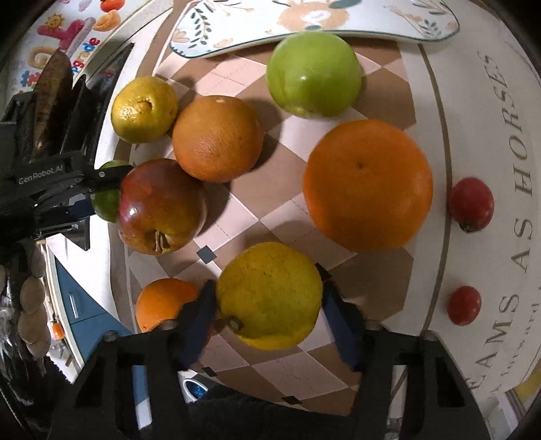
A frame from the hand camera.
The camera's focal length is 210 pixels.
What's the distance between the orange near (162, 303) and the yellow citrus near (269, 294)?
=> Approximately 8.5 centimeters
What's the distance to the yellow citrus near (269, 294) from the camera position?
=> Approximately 8.4 centimeters
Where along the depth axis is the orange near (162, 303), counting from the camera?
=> Approximately 12.2 centimeters
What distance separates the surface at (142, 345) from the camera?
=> Approximately 6.0 centimeters
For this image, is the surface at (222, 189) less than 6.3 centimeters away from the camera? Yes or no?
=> No
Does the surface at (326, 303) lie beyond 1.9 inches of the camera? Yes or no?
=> Yes
